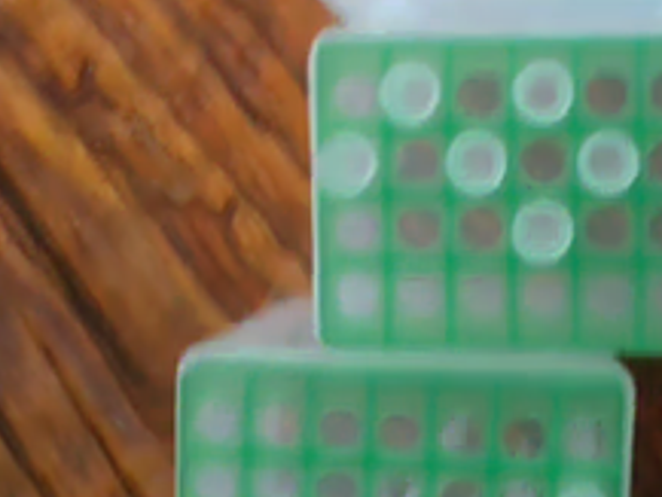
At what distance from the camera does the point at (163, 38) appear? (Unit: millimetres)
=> ~513 mm.
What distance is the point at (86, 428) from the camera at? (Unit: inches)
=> ~20.9 in.
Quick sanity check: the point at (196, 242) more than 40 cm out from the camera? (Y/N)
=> Y.
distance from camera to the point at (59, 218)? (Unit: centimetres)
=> ~52.5 cm.
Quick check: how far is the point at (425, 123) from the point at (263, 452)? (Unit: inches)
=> ~3.9 in.
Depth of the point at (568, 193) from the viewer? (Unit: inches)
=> ~14.1 in.
